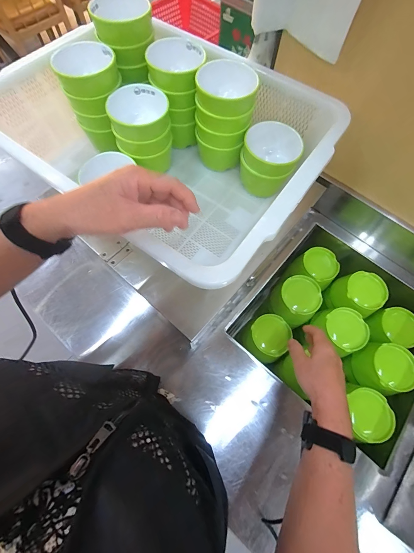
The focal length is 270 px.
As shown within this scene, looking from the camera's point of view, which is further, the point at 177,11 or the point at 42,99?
the point at 177,11

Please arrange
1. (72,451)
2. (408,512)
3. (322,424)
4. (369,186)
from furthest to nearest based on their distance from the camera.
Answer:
(369,186)
(408,512)
(322,424)
(72,451)

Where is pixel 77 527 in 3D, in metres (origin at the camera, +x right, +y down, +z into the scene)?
(-0.072, 0.140, 0.156)

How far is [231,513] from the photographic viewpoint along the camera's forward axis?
44.7cm

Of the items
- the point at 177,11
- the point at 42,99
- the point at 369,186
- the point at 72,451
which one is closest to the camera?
the point at 72,451

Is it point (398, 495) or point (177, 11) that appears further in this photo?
point (177, 11)

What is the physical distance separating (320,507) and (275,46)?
0.689 meters

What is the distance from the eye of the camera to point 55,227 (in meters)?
0.255

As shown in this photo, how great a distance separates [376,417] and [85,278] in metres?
0.649

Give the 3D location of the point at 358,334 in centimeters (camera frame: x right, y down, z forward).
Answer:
(31.5, 11.8, 55.7)

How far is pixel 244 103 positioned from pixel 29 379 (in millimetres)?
486

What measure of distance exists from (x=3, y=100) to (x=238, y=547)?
32.02 inches

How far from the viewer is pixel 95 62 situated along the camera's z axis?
0.482 meters

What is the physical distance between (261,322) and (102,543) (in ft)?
1.575

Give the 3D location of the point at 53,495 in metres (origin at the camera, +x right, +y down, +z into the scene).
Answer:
(-0.095, 0.134, 0.171)

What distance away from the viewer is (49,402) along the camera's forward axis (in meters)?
0.211

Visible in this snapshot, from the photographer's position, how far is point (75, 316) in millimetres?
557

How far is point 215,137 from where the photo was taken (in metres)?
0.506

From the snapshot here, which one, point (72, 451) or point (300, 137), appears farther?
point (300, 137)

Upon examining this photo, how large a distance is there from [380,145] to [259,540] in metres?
0.721

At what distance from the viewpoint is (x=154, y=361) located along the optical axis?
1.802ft

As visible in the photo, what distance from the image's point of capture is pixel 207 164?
1.923 feet

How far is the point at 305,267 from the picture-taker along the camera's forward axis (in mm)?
668
